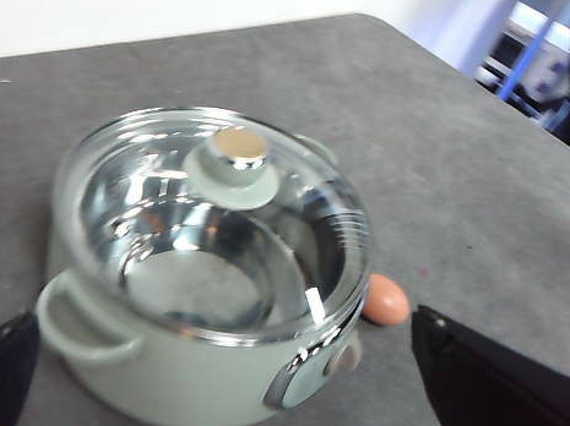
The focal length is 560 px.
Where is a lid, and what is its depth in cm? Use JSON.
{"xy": [218, 223], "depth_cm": 52.6}
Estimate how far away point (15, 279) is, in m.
0.490
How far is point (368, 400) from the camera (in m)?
0.482
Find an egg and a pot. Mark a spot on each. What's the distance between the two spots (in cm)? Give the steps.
Egg: at (386, 306), depth ≈ 52.7 cm
Pot: at (201, 300), depth ≈ 48.8 cm
Gap across the image ≈ 17.4 cm
Depth gap = 52.7 - 48.8 = 3.9 cm
Distance = sqrt(gap across the image^2 + depth gap^2) = sqrt(17.4^2 + 3.9^2) = 17.8 cm
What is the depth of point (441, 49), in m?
1.430
